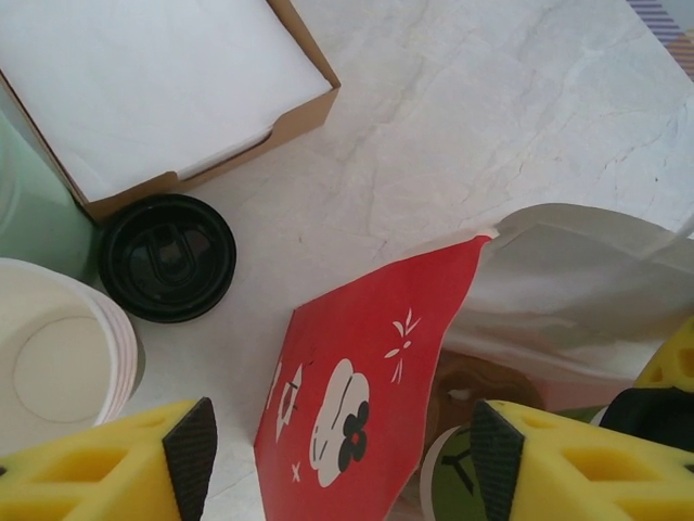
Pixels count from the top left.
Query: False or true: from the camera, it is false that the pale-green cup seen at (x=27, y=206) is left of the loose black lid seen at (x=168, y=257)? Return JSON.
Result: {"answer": "false"}
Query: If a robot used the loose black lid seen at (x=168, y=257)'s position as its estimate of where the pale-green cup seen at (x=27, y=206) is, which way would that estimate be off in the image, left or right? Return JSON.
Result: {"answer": "right"}
